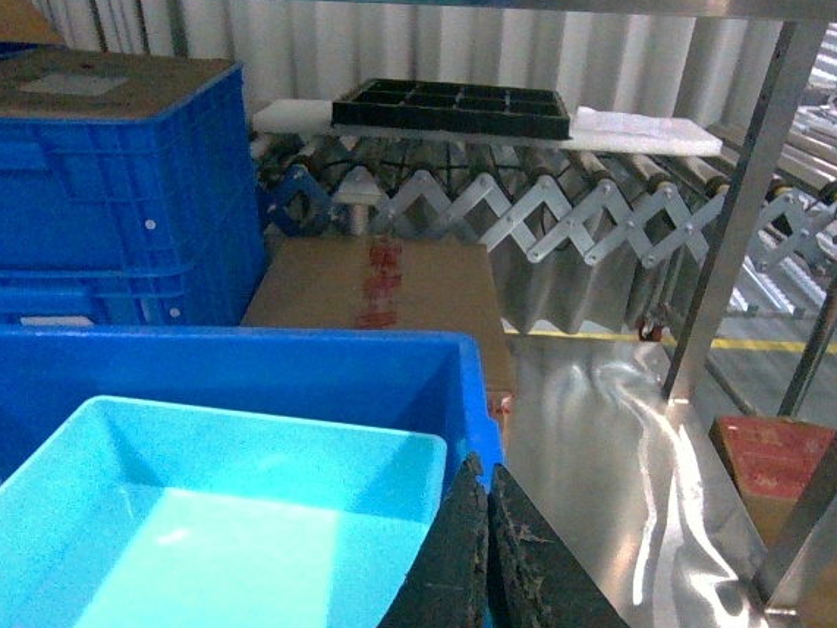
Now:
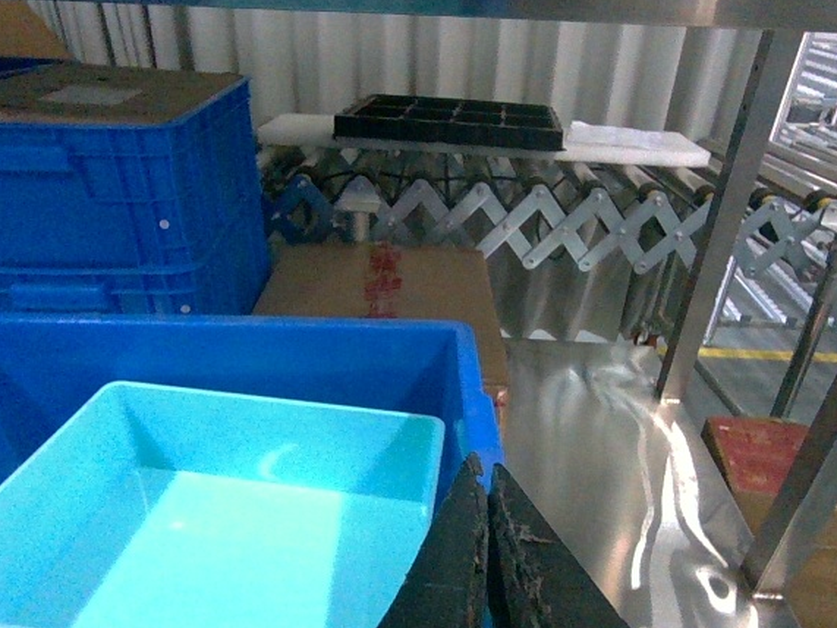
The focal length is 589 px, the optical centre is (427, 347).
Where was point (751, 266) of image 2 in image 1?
[763, 260]
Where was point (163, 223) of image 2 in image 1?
[149, 224]
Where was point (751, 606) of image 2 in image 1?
[763, 622]
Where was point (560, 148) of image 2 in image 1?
[566, 137]
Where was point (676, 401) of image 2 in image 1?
[684, 401]
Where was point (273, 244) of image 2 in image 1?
[269, 237]
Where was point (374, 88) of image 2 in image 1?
[374, 72]
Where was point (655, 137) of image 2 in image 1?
[665, 124]
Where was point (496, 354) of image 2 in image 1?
[499, 357]
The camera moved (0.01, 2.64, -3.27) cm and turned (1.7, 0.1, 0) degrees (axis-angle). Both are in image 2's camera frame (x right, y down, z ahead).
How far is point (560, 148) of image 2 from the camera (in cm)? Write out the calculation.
In image 1: (566, 137)
Lens distortion: small
Without the rotation = (566, 137) rotated by (-1.7, -0.1, 0) degrees = (564, 157)
Disparity in y = 157 - 148 = 9 px, too small to triangulate
Depth by eye ≈ 119.3 cm
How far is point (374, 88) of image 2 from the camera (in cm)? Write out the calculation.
In image 1: (374, 72)
Lens distortion: small
Without the rotation = (374, 72) rotated by (-1.7, -0.1, 0) degrees = (374, 93)
Disparity in y = 93 - 88 = 5 px, too small to triangulate
Depth by eye ≈ 166.6 cm
